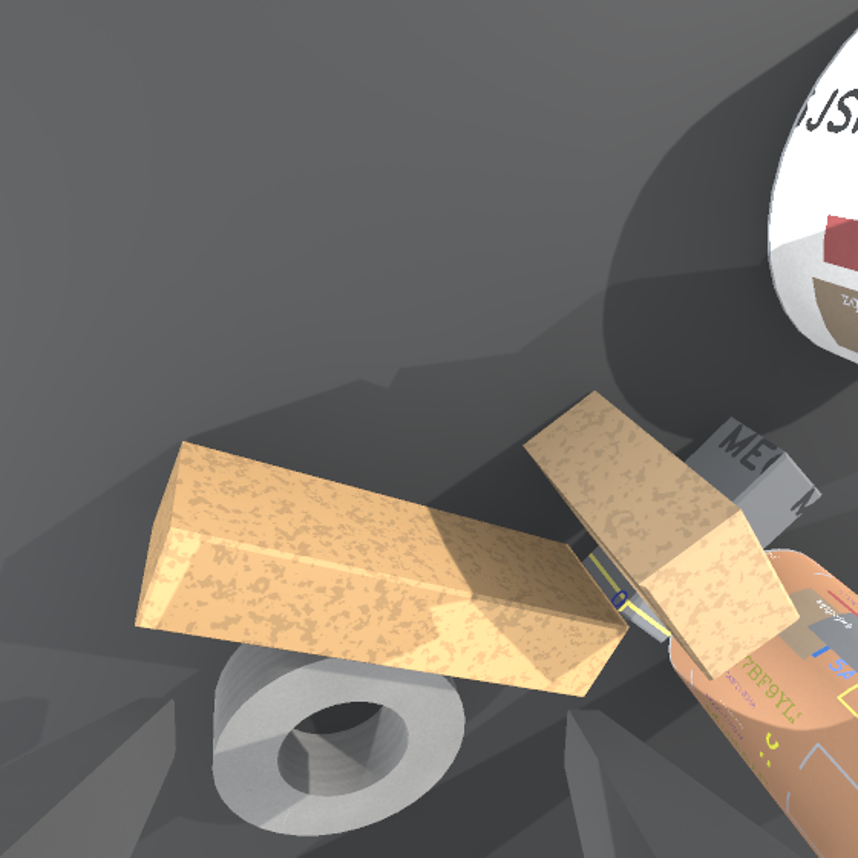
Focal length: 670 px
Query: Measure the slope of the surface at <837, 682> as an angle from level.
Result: 90 degrees.
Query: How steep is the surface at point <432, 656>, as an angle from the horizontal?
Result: 0 degrees.
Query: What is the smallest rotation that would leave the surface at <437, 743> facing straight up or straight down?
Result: 0 degrees.
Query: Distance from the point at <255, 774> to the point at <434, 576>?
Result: 72 millimetres.
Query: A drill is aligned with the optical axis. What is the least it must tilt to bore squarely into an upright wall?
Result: 60 degrees.
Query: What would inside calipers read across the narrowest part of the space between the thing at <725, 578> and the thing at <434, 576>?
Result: 6 millimetres.
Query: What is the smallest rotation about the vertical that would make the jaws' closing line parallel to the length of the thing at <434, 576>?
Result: 24 degrees.
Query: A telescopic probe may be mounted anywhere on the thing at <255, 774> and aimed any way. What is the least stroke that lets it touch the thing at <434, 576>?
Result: 8 millimetres.
